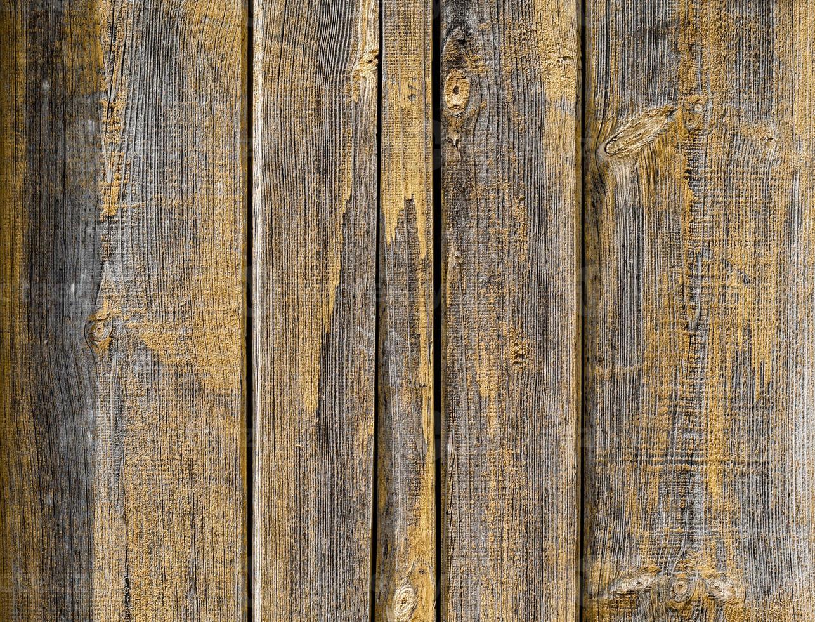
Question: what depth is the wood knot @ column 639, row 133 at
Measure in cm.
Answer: 97.9 cm.

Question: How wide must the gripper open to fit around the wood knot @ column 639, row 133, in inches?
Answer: 1.1 in.

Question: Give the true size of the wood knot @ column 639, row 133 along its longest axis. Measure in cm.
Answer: 7.3 cm.

